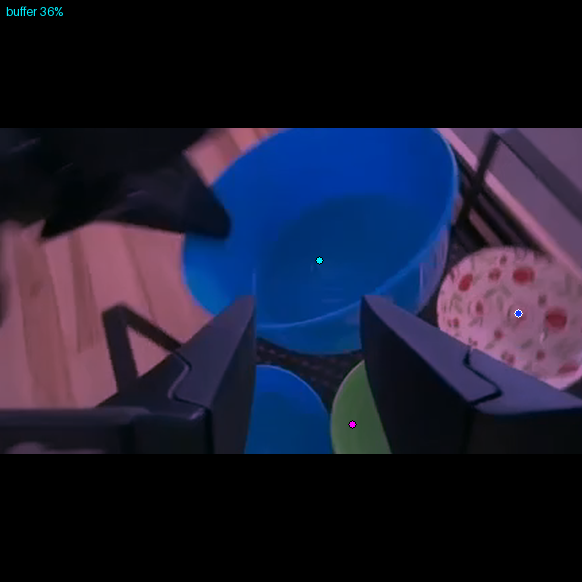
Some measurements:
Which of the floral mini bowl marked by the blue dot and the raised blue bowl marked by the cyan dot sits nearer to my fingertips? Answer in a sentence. From the fingertips, the nearer of the floral mini bowl marked by the blue dot and the raised blue bowl marked by the cyan dot is the raised blue bowl.
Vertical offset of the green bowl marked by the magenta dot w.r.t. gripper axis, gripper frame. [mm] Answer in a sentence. According to the wrist camera, the green bowl marked by the magenta dot sits relative to the claw's center line at 209 mm down.
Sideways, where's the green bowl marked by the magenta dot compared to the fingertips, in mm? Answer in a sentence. I need to move sideways to line up with the green bowl marked by the magenta dot, and the move is 52 mm to the right.
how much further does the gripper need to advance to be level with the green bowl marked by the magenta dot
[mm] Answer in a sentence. Depth-wise, along the approach, the green bowl marked by the magenta dot lies in front of the fingers by 189 mm.
